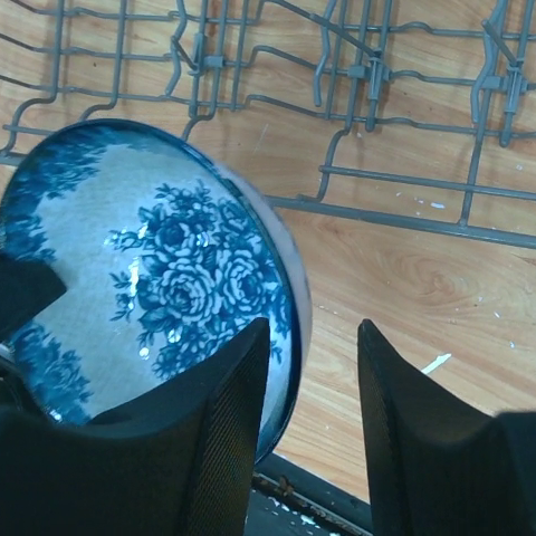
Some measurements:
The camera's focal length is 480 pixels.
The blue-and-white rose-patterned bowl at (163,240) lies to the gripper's left.
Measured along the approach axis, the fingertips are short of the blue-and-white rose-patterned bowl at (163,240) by 5 cm.
